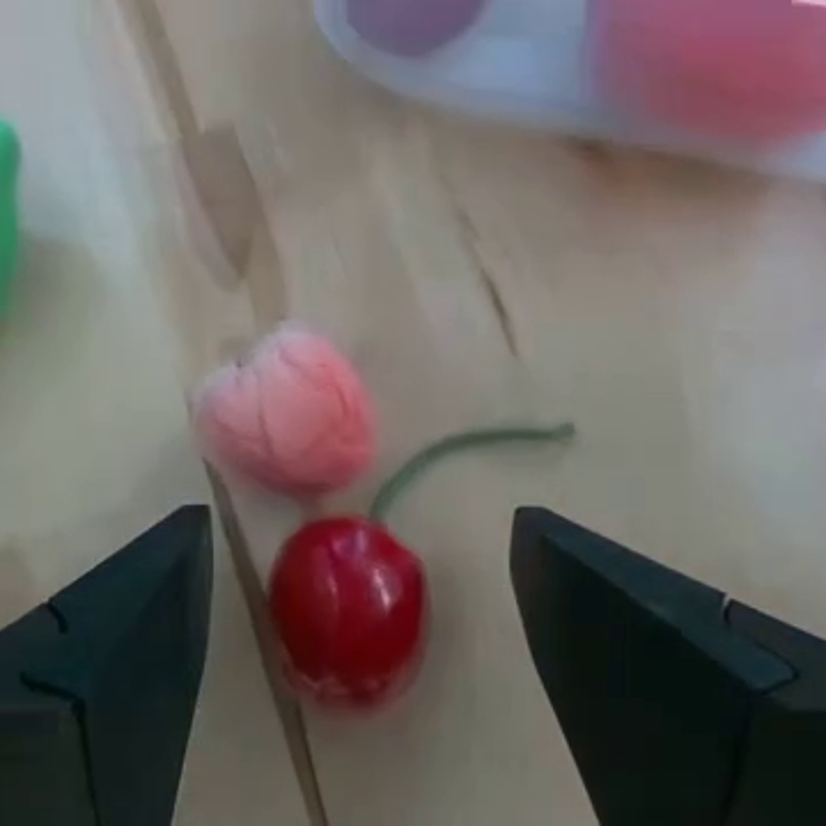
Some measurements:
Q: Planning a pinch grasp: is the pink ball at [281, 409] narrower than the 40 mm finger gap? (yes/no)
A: Yes
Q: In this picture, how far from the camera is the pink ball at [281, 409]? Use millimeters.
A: 107 mm
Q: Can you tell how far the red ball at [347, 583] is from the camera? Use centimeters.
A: 10.1 cm
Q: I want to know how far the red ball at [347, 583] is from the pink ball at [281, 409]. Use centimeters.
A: 2.6 cm
